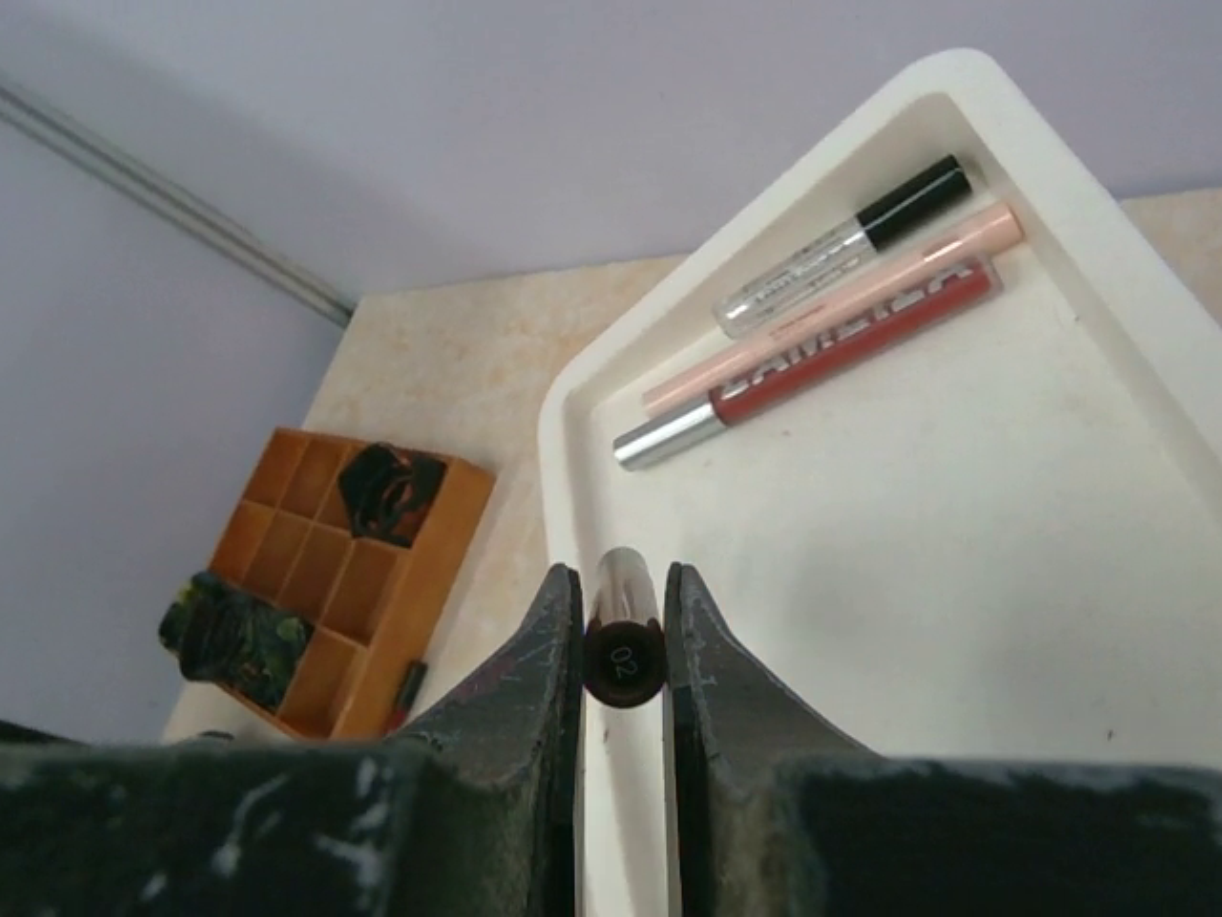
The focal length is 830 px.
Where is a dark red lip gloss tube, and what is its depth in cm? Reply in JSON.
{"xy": [810, 362], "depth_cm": 25.4}
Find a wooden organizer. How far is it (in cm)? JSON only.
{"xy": [367, 587], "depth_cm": 74.0}
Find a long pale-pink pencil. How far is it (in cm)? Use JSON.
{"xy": [986, 234], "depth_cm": 23.9}
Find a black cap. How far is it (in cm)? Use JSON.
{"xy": [940, 186], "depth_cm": 25.2}
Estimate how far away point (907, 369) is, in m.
0.246
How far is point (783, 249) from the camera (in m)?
0.275
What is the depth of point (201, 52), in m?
0.654
